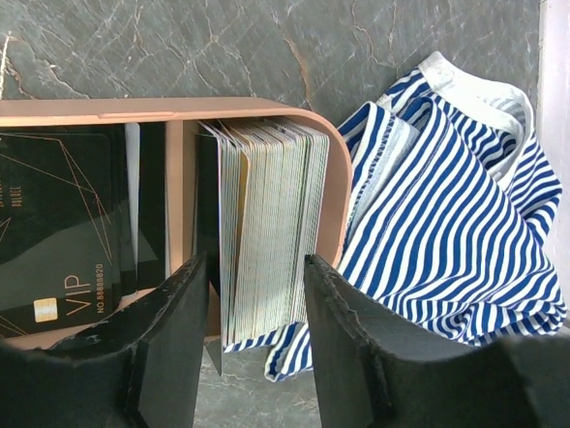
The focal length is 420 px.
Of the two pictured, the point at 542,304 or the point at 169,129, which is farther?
the point at 542,304

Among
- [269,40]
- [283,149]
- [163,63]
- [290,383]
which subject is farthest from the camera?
[290,383]

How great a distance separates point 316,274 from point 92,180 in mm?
100

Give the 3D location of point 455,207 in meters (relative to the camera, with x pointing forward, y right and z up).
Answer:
(0.256, 0.101, 0.004)

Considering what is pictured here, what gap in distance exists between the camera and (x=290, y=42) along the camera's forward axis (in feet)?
0.66

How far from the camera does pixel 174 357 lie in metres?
0.09

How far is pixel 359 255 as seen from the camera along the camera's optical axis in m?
0.23

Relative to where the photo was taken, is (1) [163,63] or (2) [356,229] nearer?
(1) [163,63]

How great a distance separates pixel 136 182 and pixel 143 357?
12.7 centimetres

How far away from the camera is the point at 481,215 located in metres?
0.27

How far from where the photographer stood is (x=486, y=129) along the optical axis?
0.29 meters

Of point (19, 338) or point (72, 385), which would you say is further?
point (19, 338)

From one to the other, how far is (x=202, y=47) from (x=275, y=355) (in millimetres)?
187

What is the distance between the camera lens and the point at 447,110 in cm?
26.3

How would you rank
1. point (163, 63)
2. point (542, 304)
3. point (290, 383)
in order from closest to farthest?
1. point (163, 63)
2. point (290, 383)
3. point (542, 304)

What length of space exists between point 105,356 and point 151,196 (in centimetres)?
13.7

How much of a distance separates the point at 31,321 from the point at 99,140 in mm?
82

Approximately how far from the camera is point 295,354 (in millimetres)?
253

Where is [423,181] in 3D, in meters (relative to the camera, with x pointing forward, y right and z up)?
(0.235, 0.076, 0.018)

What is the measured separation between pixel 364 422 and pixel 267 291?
11.4 cm

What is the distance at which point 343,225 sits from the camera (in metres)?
0.19

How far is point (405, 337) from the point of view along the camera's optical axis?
0.08m

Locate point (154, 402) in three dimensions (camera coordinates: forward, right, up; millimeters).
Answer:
(69, -22, -32)
